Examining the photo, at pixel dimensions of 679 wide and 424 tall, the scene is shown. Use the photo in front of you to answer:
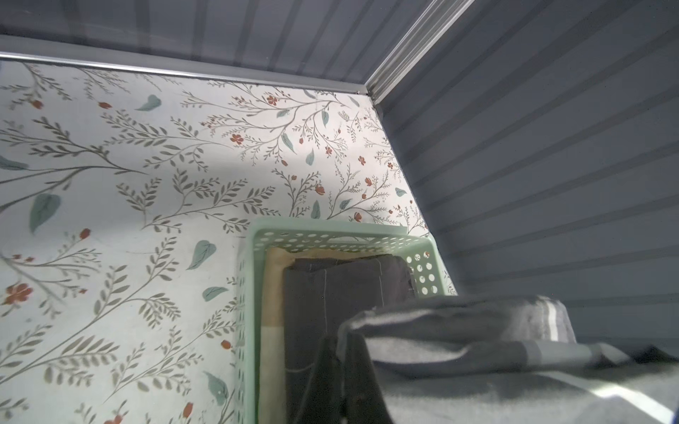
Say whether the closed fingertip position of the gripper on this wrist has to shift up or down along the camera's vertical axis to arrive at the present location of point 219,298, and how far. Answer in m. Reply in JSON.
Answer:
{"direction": "down", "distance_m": 0.031}

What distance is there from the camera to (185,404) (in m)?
0.199

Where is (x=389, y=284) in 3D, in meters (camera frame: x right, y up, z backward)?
(0.059, -0.081, -0.278)

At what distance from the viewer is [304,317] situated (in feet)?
0.666

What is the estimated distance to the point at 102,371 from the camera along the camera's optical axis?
0.180 metres

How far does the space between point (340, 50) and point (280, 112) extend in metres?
0.172

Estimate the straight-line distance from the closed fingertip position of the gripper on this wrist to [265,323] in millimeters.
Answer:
124

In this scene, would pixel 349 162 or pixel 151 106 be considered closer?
pixel 151 106

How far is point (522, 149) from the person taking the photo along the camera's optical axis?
38.8cm

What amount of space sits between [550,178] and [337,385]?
18.02 inches

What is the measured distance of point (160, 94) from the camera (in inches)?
10.58

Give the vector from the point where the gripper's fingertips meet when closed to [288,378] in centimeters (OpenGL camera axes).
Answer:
(-4.0, -7.3, -9.2)

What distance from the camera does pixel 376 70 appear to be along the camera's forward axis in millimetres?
517

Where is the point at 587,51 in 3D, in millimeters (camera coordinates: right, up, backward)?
(330, 199, -314)

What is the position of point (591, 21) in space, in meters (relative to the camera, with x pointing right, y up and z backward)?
(0.326, 0.230, -0.306)

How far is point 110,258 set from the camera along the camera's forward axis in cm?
20.3

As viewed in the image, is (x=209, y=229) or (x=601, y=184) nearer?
(x=209, y=229)

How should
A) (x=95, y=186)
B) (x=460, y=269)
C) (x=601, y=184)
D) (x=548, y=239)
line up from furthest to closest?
(x=460, y=269), (x=548, y=239), (x=601, y=184), (x=95, y=186)

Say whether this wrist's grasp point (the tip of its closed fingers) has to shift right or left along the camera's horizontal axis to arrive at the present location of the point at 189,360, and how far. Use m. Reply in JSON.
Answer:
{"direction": "left", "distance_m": 0.132}

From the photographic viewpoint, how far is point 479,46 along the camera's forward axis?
401 millimetres

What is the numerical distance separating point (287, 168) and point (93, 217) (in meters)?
0.199

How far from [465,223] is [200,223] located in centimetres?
46.4

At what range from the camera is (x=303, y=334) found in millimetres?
198

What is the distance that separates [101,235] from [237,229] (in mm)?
111

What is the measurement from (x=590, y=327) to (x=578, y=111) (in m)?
0.310

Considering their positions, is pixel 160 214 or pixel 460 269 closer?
pixel 160 214

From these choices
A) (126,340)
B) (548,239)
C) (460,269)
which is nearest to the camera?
(126,340)
